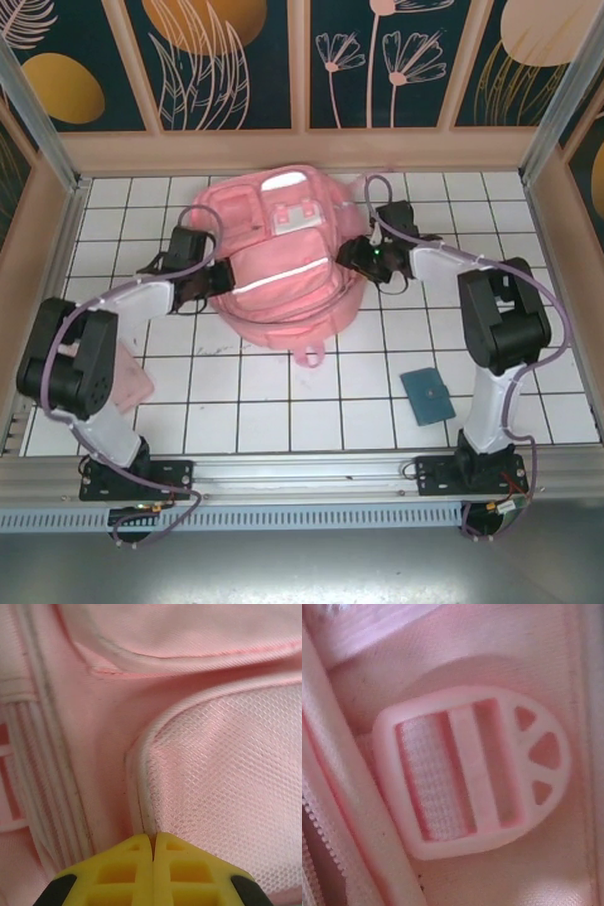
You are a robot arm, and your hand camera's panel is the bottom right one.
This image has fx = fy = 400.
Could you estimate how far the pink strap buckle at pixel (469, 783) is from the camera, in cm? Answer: 9.1 centimetres
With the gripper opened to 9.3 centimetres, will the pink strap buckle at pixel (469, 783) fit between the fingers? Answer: Yes
